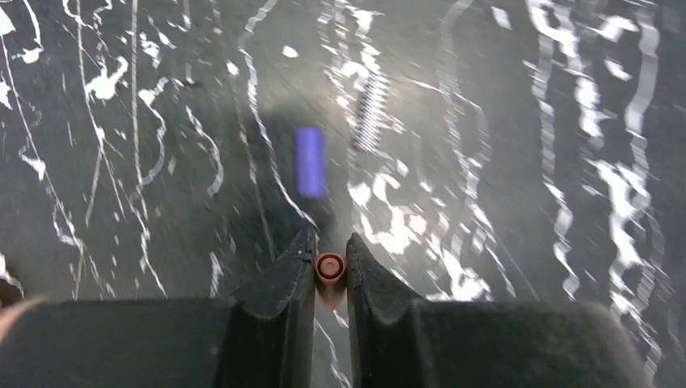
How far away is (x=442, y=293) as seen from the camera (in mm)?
188

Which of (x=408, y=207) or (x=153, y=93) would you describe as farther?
(x=408, y=207)

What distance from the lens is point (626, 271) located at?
199 mm

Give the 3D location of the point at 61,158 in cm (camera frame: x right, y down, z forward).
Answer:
(-12.3, -1.7, 15.4)

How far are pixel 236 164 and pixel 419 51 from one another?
10.1 centimetres

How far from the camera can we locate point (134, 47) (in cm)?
14.9

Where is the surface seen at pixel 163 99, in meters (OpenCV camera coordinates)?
(-0.077, -0.043, 0.155)

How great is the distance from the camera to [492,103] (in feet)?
0.565

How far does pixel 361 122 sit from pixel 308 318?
10.0cm

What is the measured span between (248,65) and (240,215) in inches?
2.73

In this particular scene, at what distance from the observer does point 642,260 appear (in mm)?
199

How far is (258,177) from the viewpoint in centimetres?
16.6

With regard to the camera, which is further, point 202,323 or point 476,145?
point 476,145

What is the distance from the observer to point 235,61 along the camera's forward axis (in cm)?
15.5

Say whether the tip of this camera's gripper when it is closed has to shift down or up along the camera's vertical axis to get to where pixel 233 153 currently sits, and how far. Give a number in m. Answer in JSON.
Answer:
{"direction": "up", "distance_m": 0.038}

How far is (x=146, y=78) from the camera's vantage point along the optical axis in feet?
0.499

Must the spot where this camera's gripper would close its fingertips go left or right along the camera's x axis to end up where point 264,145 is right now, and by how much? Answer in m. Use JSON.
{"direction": "left", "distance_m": 0.032}

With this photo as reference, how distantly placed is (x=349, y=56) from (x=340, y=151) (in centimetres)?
4.3

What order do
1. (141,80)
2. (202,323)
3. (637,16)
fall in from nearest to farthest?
(202,323), (141,80), (637,16)

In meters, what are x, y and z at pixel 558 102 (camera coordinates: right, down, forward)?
(0.113, -0.048, 0.176)

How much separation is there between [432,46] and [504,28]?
0.121 ft

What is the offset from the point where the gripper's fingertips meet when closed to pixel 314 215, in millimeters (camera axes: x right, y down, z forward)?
(-9, -9, 23)

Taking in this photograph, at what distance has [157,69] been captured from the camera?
0.152 metres

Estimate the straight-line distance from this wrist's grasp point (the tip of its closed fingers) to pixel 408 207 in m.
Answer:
0.049

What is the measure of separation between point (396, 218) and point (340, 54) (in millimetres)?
83

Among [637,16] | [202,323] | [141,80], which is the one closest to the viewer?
[202,323]

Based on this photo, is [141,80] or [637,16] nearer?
[141,80]
